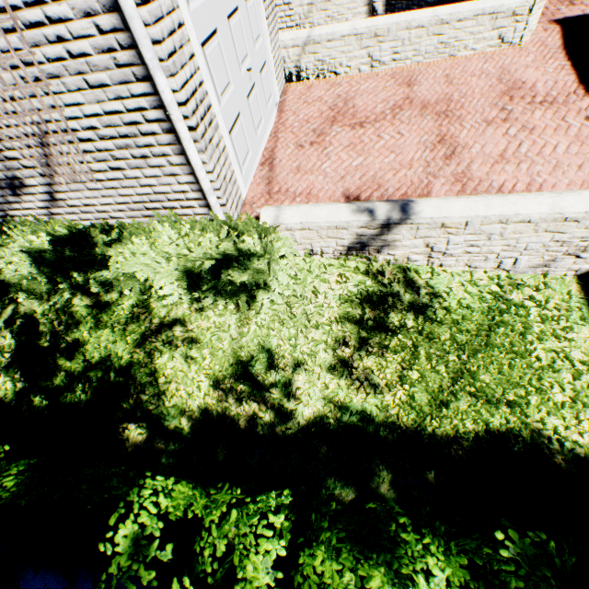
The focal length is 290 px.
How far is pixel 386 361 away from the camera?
3539mm

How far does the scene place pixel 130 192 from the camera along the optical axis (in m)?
3.75

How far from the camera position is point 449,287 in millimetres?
3918

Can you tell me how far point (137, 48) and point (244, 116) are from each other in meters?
2.16

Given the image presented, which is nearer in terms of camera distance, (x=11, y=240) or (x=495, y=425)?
(x=495, y=425)

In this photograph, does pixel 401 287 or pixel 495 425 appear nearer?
pixel 495 425

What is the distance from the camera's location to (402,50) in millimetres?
6152

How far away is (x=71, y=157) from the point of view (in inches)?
135

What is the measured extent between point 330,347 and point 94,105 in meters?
3.58

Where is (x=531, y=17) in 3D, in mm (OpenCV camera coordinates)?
(4467, -5230, 5551)

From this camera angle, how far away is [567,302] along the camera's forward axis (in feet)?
12.2

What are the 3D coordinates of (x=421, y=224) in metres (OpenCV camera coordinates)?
(1.53, -0.84, 3.53)

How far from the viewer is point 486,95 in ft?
17.7

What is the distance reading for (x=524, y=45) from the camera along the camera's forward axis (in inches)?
231

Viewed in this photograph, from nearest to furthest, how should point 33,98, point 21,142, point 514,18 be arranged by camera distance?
point 33,98
point 21,142
point 514,18

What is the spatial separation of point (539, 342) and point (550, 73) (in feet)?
17.6

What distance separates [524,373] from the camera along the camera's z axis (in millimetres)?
3303

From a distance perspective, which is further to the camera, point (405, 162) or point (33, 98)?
point (405, 162)

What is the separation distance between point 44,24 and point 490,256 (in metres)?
5.12

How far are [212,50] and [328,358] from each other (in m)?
3.90

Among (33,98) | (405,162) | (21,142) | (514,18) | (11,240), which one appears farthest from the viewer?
(514,18)

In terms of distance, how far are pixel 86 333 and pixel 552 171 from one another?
7293mm

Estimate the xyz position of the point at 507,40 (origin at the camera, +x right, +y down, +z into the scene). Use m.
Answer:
(4.22, -5.04, 5.83)
